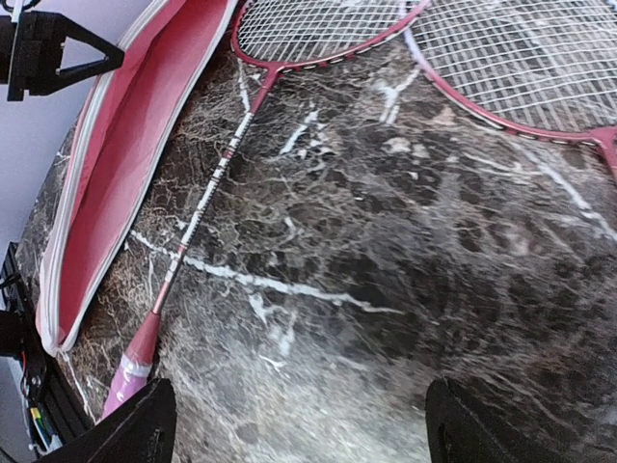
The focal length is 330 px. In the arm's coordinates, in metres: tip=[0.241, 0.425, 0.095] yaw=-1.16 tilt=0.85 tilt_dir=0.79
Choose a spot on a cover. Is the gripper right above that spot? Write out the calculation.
Cover: at (125, 145)
Going straight down, the gripper lands at: (360, 373)
Error right in the picture ≈ -0.210 m
Error up in the picture ≈ 0.193 m
Picture right, in the arm's axes = (cos(yaw), sin(yaw)) = (cos(-1.16), sin(-1.16)) = (0.399, -0.917)
Picture up, in the arm's axes = (-sin(yaw), cos(yaw)) = (0.917, 0.399)
Move = error right × picture right + error up × picture up = -0.210 × (0.399, -0.917) + 0.193 × (0.917, 0.399) = (0.093, 0.270) m
Target = tip + move = (0.241, 0.425) + (0.093, 0.270) = (0.334, 0.695) m
Distance to move = √(0.093² + 0.270²) = 0.286 m
Lined up (within 0.02 m)? 0.286 ≥ 0.02, so no
